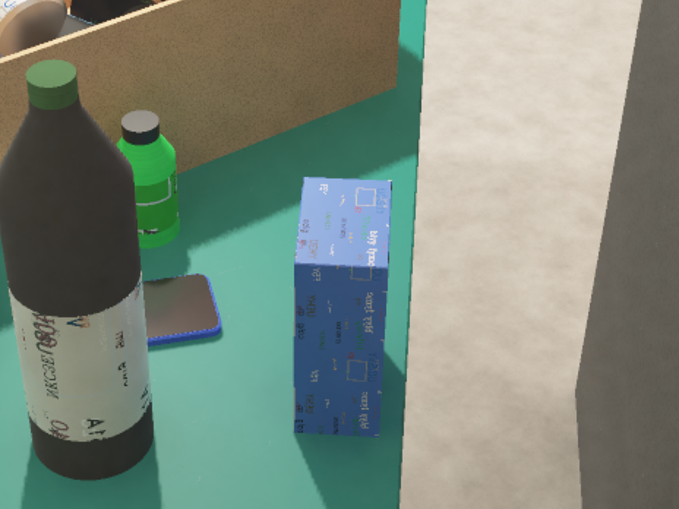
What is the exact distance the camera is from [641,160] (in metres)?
1.967

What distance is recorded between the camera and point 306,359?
108.5 centimetres

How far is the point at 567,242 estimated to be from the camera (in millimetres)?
2798

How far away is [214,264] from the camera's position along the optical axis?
1276 millimetres

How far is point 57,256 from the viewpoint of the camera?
961 mm

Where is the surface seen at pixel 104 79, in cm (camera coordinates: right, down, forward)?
(-18.9, -14.1, 126.0)

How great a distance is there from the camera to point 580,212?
2863 millimetres

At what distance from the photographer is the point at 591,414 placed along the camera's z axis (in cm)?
228.4

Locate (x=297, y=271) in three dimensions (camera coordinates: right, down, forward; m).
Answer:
(-0.027, 0.011, 1.034)

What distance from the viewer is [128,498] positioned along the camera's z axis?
1082 millimetres

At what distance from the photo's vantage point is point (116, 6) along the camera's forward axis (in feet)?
4.614

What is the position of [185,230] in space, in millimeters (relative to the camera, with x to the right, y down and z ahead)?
(-129, -20, 1308)
